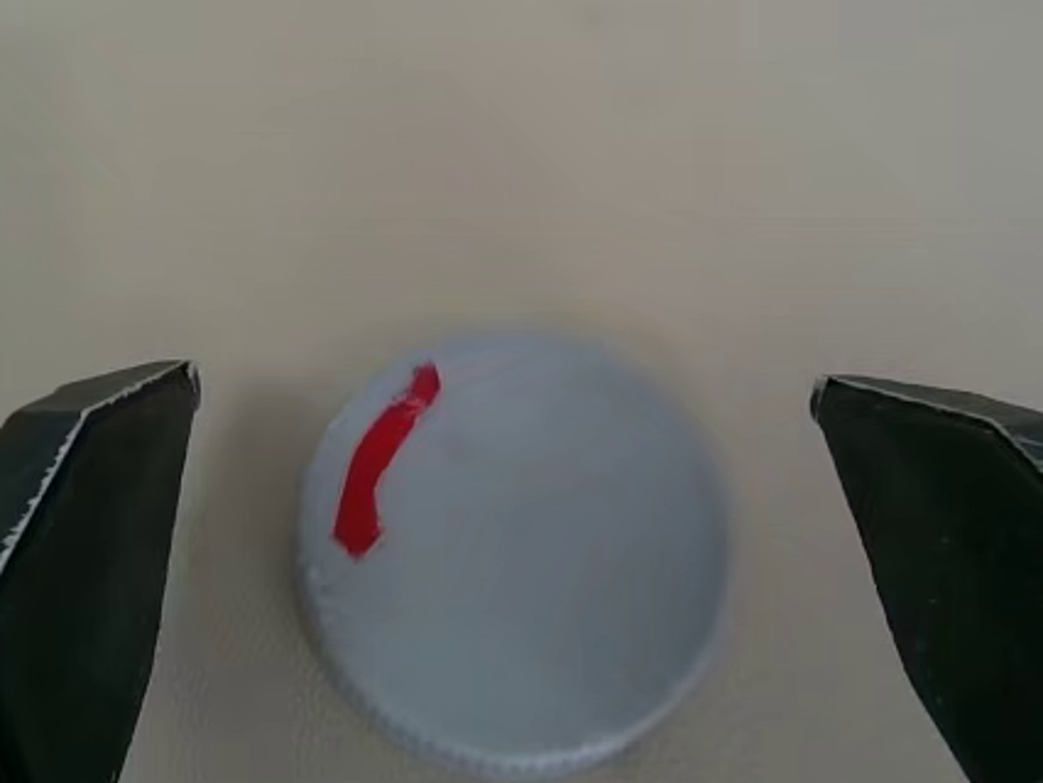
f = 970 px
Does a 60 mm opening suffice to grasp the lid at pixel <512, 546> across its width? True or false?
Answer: True.
